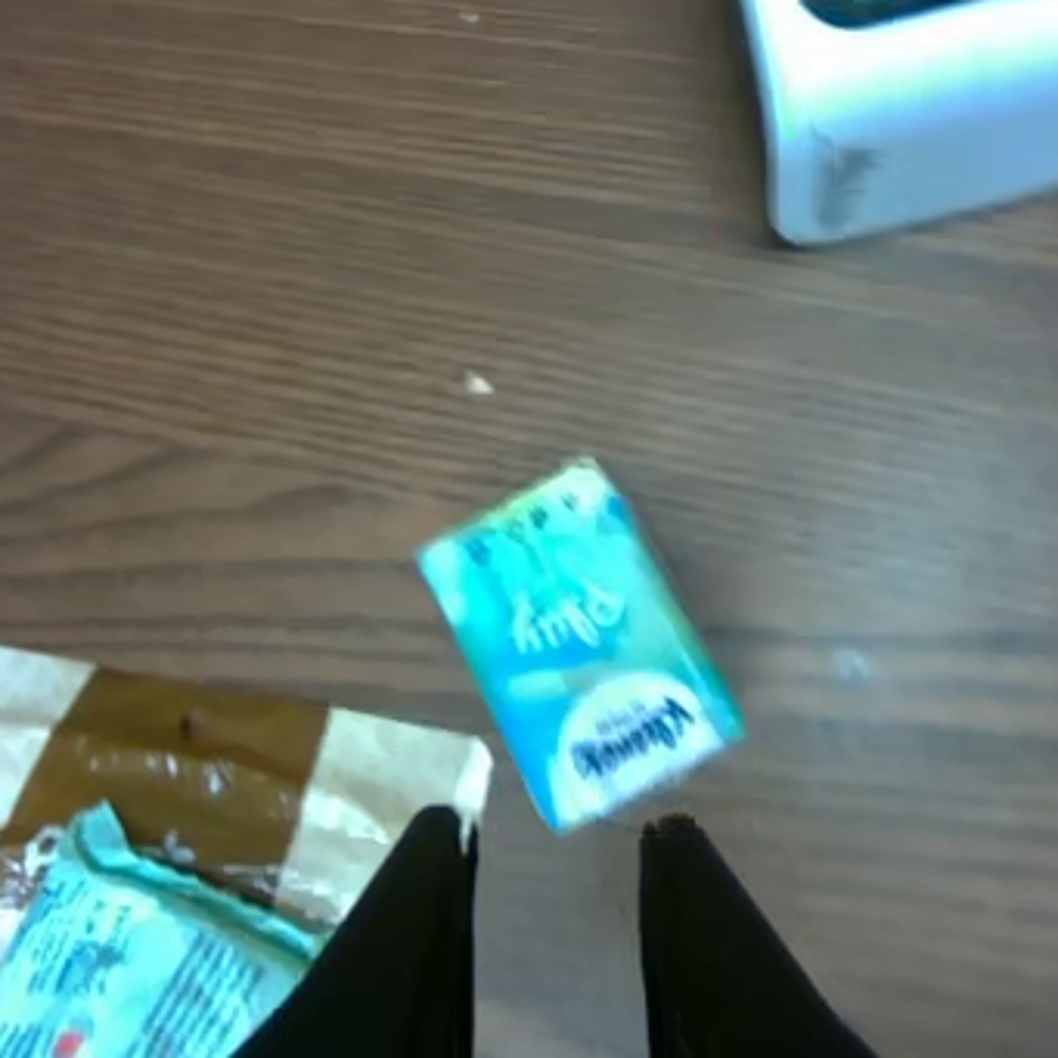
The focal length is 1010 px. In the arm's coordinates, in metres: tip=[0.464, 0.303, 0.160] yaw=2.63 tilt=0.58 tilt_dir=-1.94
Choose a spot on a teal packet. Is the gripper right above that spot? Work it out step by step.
Teal packet: at (578, 640)
Going straight down, the gripper lands at: (647, 732)
Error right in the picture ≈ -0.016 m
Error up in the picture ≈ 0.021 m
Picture right, in the arm's axes = (cos(yaw), sin(yaw)) = (cos(2.63), sin(2.63)) = (-0.872, 0.490)
Picture up, in the arm's axes = (-sin(yaw), cos(yaw)) = (-0.490, -0.872)
Move = error right · picture right + error up · picture up = -0.016 · (-0.872, 0.490) + 0.021 · (-0.490, -0.872) = (0.004, -0.026) m
Target = tip + move = (0.464, 0.303) + (0.004, -0.026) = (0.468, 0.277) m
Length of the move = √(0.004² + (-0.026)²) = 0.026 m
Lined up (within 0.02 m)? 0.026 ≥ 0.02, so no
